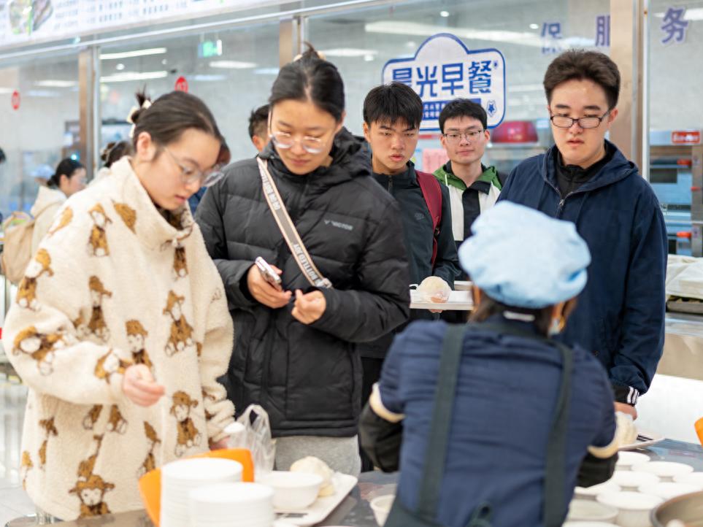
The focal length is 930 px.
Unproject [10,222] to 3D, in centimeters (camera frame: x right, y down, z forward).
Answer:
(-301, -36, 823)

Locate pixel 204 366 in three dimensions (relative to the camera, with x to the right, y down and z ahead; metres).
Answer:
(-0.35, 0.24, 2.19)

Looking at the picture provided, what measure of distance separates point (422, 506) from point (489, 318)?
1.05 feet

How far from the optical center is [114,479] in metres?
2.00

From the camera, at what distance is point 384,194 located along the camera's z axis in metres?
2.38

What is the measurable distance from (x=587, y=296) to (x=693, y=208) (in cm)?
304

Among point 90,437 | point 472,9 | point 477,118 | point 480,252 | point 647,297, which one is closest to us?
point 480,252

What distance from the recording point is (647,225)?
2.55 m

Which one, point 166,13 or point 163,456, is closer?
point 163,456

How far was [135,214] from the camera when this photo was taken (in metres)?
2.01

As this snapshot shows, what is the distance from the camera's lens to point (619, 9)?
4.79 meters

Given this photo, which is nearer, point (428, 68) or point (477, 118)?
point (477, 118)

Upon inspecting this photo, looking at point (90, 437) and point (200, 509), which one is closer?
point (200, 509)

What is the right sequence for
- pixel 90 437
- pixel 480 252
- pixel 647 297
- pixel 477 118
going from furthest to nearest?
pixel 477 118 > pixel 647 297 > pixel 90 437 > pixel 480 252

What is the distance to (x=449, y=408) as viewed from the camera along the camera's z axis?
1454 mm

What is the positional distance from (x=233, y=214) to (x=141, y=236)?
424mm

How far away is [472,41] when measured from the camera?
5.59 metres

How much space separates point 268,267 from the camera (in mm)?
2184

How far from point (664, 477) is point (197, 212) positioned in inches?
53.0

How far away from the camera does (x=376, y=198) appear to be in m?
2.35

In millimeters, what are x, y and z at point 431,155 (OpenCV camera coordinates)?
(495, -674, 5797)

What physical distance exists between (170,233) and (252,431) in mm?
469

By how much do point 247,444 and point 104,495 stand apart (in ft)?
1.06
